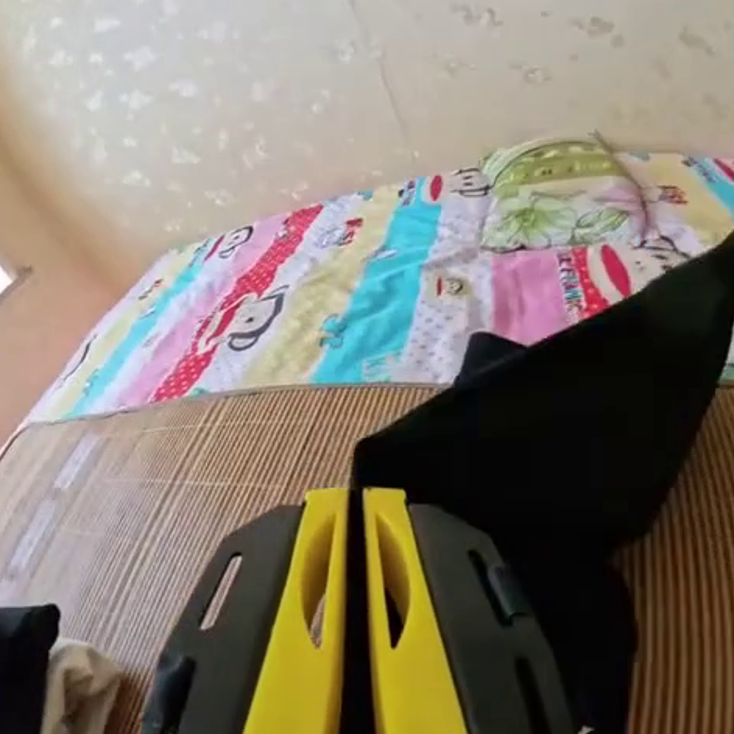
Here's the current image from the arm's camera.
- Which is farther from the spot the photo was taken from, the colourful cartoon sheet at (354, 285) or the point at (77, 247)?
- The point at (77, 247)
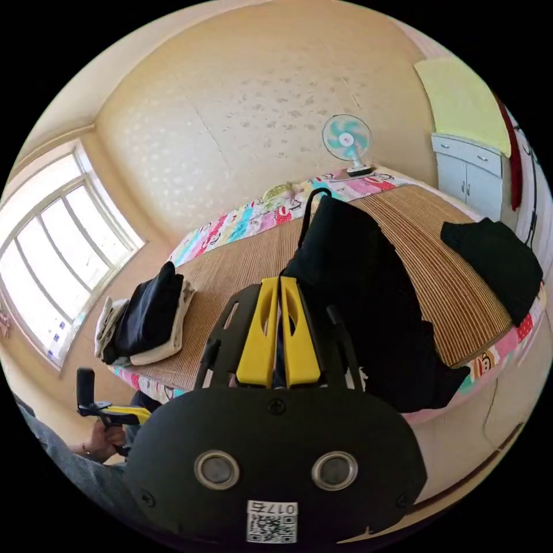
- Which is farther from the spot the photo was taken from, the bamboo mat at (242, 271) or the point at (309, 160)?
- The point at (309, 160)
